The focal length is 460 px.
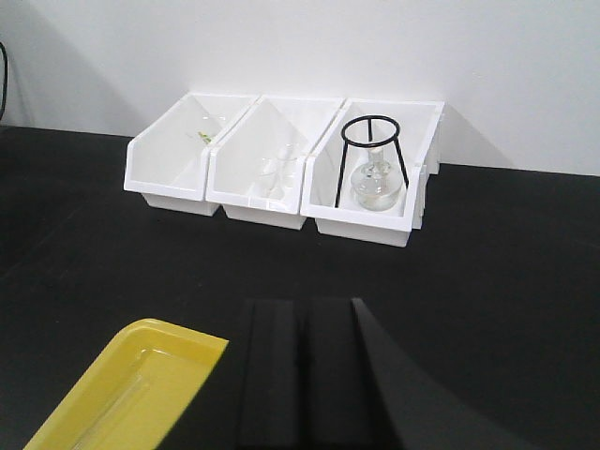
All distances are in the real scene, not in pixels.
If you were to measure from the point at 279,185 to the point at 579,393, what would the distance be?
1.679 feet

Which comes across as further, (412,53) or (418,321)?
(412,53)

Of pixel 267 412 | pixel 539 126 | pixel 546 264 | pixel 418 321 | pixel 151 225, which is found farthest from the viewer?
pixel 151 225

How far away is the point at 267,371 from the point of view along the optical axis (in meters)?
0.085

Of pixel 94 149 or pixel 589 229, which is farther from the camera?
pixel 94 149

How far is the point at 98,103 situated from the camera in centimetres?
101.5

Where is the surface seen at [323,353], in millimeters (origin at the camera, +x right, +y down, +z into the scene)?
(5, 29, 93)

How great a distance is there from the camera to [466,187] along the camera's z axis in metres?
0.728

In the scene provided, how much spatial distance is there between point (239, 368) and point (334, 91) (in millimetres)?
731

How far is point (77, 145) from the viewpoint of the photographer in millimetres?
1057

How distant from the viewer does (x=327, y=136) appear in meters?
0.692

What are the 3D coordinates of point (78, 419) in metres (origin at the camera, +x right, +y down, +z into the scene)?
(-0.238, 0.229, 0.501)

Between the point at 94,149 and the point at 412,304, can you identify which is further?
the point at 94,149

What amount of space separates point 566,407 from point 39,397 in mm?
571

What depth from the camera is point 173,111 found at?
846mm

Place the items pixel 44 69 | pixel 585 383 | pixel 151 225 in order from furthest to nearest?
1. pixel 44 69
2. pixel 151 225
3. pixel 585 383

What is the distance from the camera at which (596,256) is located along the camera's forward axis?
582 millimetres

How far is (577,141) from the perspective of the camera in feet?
2.229

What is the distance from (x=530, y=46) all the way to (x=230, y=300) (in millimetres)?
524

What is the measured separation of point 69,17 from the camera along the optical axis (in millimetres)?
892

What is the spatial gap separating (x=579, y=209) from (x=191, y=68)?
2.223 ft

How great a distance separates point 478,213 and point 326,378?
0.643m

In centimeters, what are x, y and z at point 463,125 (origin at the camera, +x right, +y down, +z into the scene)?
(25.7, -12.9, 72.9)
